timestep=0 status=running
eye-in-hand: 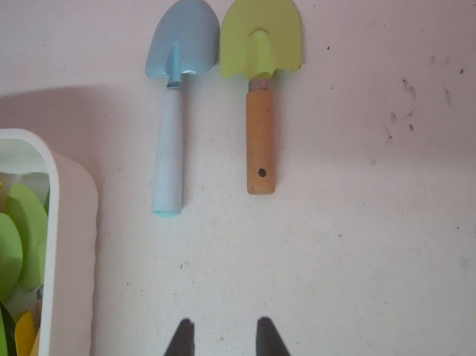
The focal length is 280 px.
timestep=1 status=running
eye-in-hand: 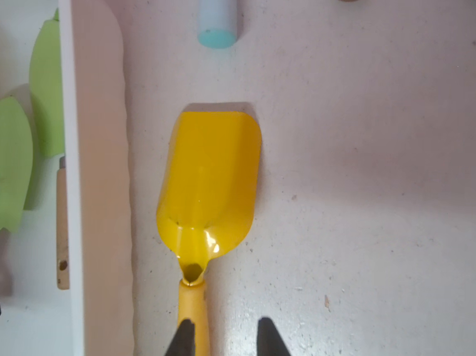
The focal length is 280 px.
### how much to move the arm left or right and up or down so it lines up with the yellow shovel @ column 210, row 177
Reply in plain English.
You'd go 1.1 cm left and 1.0 cm up.

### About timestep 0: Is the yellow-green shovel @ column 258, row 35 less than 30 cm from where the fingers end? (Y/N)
Y

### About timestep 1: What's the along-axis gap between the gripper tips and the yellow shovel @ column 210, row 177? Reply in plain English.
About 9.1 cm along the axis.

